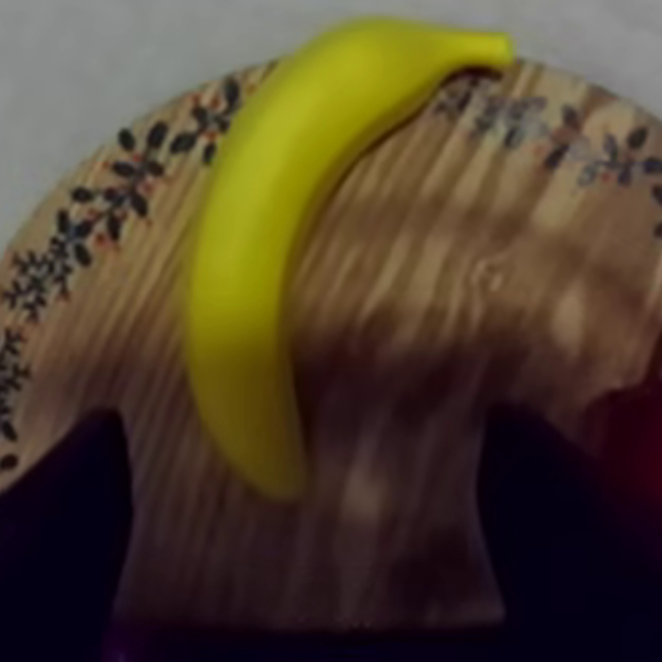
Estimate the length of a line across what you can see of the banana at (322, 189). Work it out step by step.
Physical size ≈ 13.8 cm
Edges: (204, 430), (406, 21)
Size in the image = √((406 − 204)² + (430 − 21)²) = 456 px
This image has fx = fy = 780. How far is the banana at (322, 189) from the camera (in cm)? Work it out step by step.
Distance = focal length × physical size / size in the image = 780 × 13.8 / 456 = 23.6 cm
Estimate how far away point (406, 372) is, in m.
0.247
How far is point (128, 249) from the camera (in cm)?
25.3
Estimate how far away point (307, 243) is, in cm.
25.3
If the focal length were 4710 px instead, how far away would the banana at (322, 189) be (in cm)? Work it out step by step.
Distance = focal length × physical size / size in the image = 4710 × 13.8 / 456 = 142.5 cm
